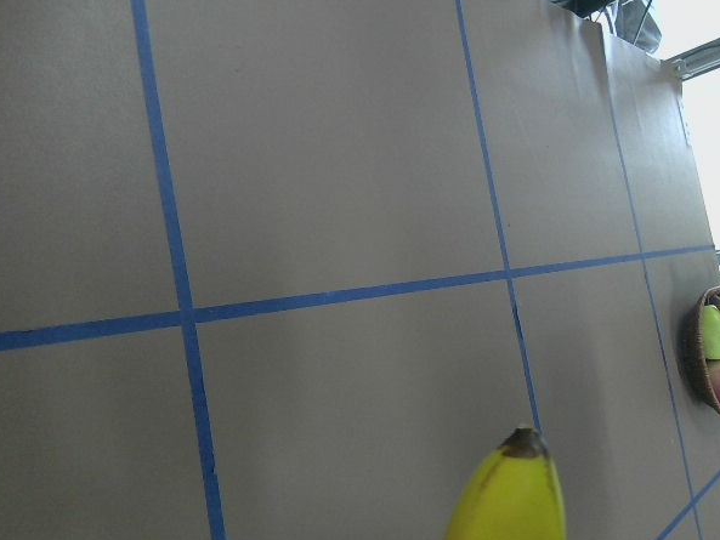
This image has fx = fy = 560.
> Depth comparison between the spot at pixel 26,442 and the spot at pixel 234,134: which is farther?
The spot at pixel 234,134.
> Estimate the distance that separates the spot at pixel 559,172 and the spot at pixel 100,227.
61.3 cm.
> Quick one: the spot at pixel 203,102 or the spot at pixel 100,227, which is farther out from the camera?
The spot at pixel 203,102.
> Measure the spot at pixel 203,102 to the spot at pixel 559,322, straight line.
50.3 cm.
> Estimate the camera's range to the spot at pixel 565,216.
76.1 cm.
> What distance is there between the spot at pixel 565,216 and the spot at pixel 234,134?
49.9 cm.
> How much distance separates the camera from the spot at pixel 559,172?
77.0 cm.
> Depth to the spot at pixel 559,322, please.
70.6 cm.
